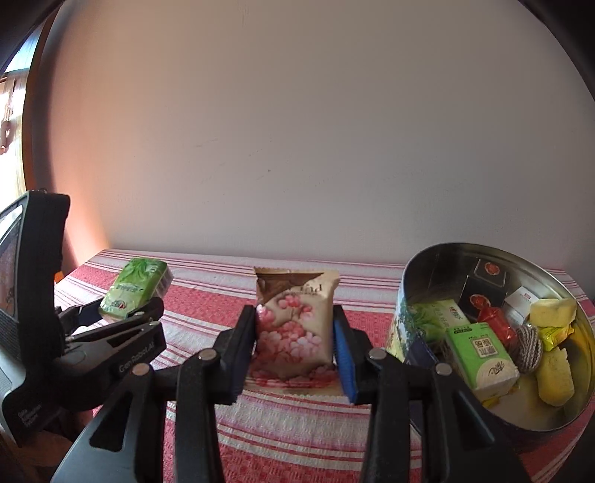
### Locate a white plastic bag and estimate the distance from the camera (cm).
I don't see the white plastic bag anywhere in the frame.

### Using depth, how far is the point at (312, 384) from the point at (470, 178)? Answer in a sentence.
A straight line from the point at (312, 384) to the point at (470, 178) would be 34.5 centimetres long.

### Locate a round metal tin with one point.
(427, 268)

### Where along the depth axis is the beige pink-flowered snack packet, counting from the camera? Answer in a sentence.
The range from the camera to the beige pink-flowered snack packet is 10.3 centimetres.

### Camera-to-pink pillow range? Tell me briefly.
No pink pillow in view, so I can't say.

